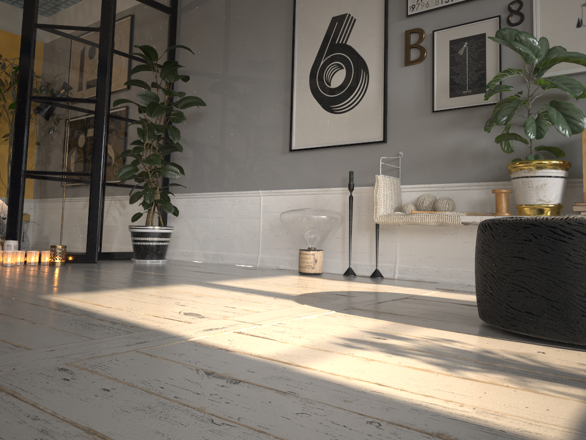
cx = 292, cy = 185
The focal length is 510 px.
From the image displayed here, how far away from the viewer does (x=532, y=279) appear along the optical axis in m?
1.36

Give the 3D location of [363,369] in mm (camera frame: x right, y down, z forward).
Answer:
(147, 384, 1055)

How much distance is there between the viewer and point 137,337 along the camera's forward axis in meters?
1.30

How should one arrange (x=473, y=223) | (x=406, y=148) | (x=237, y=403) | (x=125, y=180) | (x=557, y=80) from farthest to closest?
(x=125, y=180), (x=406, y=148), (x=473, y=223), (x=557, y=80), (x=237, y=403)

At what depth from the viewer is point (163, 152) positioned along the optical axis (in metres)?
4.36

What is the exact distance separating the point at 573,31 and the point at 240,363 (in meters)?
2.61

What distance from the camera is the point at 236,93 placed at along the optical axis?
14.2ft

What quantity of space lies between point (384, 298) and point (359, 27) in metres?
2.11

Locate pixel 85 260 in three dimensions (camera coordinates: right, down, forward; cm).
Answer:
(-151, 55, 368)

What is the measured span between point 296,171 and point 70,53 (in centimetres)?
192

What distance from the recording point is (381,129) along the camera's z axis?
339cm

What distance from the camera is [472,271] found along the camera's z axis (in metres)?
2.96

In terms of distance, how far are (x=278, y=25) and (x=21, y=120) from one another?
81.8 inches

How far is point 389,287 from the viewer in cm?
266

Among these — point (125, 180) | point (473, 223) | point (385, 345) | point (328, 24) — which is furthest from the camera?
point (125, 180)

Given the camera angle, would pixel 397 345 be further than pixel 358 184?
No

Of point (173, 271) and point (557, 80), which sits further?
point (173, 271)

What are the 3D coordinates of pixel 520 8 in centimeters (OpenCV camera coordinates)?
(131, -102, 292)

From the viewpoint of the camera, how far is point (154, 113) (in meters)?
3.81

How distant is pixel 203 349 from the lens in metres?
1.20

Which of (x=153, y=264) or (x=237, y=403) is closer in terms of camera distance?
(x=237, y=403)

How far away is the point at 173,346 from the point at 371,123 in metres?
2.51

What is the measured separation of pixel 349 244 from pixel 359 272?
0.22 metres
